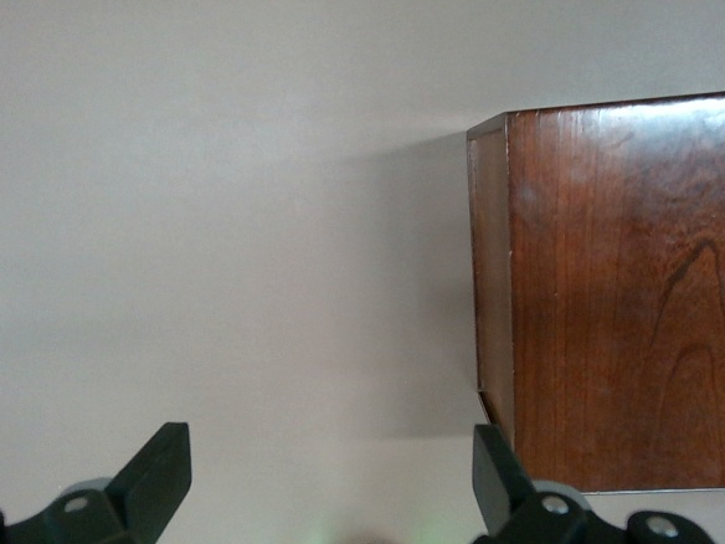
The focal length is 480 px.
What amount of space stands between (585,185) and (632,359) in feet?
0.517

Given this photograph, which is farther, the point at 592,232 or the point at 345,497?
the point at 345,497

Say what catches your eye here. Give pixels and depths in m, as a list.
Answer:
- box (631, 299): 0.404 m

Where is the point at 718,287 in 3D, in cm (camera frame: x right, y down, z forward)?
(29.5, 1.3, 39.6)

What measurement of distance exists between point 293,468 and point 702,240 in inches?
22.90

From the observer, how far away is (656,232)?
391 millimetres

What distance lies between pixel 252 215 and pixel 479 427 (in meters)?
0.527

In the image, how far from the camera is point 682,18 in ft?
1.785

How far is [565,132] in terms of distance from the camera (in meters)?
0.380

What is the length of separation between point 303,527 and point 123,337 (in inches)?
15.17

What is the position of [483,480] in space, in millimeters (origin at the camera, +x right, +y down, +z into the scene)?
(35, 60, 139)

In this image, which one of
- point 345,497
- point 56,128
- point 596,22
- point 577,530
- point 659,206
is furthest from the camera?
point 345,497

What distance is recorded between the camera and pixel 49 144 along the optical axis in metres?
0.621

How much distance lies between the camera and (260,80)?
0.588 meters

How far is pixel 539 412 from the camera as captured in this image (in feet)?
1.420

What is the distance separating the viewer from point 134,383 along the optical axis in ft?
2.253

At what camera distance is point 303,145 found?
0.602 meters
